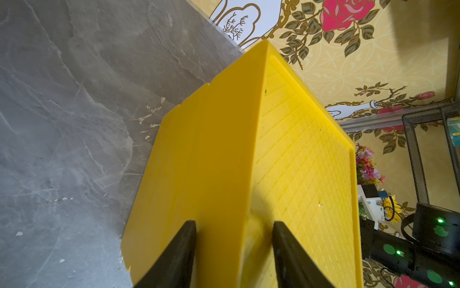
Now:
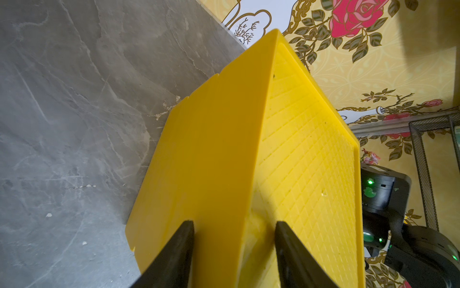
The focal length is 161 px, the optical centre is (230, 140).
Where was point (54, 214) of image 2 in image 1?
[26, 232]
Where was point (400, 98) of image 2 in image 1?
[393, 91]
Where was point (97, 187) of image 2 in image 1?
[75, 199]
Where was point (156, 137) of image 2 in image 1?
[140, 142]
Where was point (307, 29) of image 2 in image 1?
[298, 23]
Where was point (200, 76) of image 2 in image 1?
[187, 75]
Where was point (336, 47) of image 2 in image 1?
[328, 41]
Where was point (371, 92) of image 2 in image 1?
[365, 86]
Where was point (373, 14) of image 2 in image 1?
[365, 6]
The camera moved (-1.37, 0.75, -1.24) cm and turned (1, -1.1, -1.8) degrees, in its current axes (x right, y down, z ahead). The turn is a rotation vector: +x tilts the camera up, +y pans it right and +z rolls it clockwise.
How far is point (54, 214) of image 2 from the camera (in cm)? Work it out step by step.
Same point in image 1: (26, 232)
Lens distortion: small, but non-square pixels can throw off triangulation
Estimated depth ≈ 18.4 cm
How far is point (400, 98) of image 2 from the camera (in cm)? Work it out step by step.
Same point in image 1: (393, 91)
Lens distortion: small
Without the rotation = (393, 91) rotated by (-1, 1.1, 1.8) degrees = (400, 98)
Shift in x = 400 − 400 = 0 px, too small to triangulate
Estimated depth ≈ 52.3 cm
